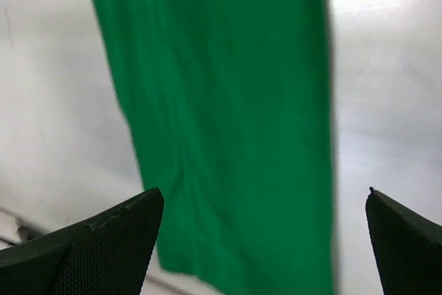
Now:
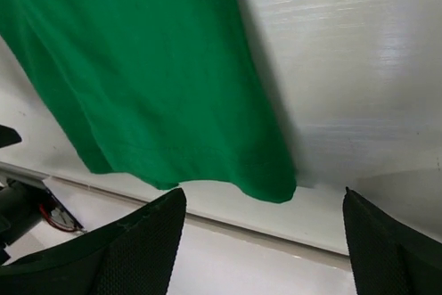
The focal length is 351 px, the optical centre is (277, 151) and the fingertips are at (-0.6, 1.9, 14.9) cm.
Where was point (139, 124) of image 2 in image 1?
[238, 259]
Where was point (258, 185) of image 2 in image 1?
out of view
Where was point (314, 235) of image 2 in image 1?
out of view
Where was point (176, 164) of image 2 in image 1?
[255, 290]
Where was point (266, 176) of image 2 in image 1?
out of view
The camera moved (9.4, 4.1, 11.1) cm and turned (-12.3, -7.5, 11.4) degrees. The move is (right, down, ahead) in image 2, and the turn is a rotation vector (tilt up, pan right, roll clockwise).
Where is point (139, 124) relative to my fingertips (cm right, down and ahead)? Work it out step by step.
Match in image 1: (238, 259)
Lens distortion: small
Corrected for the turn = (238, 259) rotated by (12.3, 7.5, -11.4) degrees = (298, 181)
Parallax in x = 298 - 139 = 159 px
Pixels from centre = 298 - 277 = 21 px
Depth = (focal length * move right - pixels from centre * move ahead) / parallax = (351 * 9.4 - 21 * 11.1) / 159 = (3299.4 - 233.1) / 159 = 3066.3 / 159 = 19.3 cm
Right of the camera = (x - centre x) * depth / focal length = (139 - 277) * 19.3 / 351 = -7.6 cm
Down from the camera = (y - centre y) * depth / focal length = (124 - 151) * 19.3 / 351 = -1.5 cm
From the fingertips = (right, down, depth) - fingertips = (-7.6, -1.5, 19.3) - (-0.6, 1.9, 14.9) = (-7.0, -3.4, 4.4) cm
Between the fingers? no
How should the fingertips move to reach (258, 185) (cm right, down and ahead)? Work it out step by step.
Match in image 1: out of view, so can't triangulate
Estimated depth: about 16.4 cm
Right of the camera = (x - centre x) * depth / focal length = (258 - 277) * 16.4 / 351 = -0.9 cm
Down from the camera = (y - centre y) * depth / focal length = (185 - 151) * 16.4 / 351 = 1.6 cm
From the fingertips = (right, down, depth) - fingertips = (-0.9, 1.6, 16.4) - (-0.6, 1.9, 14.9) = (-0.3, -0.3, 1.5) cm
Between the fingers? maybe
